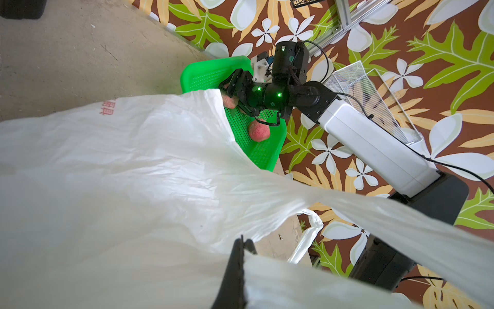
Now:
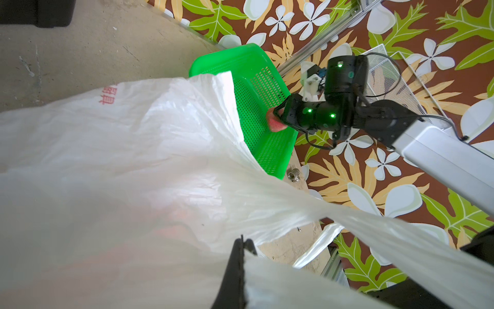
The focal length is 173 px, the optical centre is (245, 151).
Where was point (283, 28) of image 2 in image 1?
[269, 40]
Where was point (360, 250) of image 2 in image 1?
[340, 259]
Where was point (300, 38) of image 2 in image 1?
hidden
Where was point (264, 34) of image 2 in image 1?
[251, 44]
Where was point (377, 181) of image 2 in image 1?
[357, 190]
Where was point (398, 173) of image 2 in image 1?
[375, 183]
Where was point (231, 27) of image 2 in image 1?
[218, 35]
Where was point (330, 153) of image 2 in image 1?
[313, 162]
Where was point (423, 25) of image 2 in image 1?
[395, 46]
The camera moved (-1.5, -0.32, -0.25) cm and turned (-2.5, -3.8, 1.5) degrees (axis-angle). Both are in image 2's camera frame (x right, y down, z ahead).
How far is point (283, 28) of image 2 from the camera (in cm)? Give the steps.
In image 1: (269, 40)
Lens distortion: small, but non-square pixels can throw off triangulation
Depth by eye ≈ 60.6 cm
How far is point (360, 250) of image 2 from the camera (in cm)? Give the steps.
In image 1: (340, 259)
Lens distortion: small, but non-square pixels can throw off triangulation
Depth by eye ≈ 61.8 cm
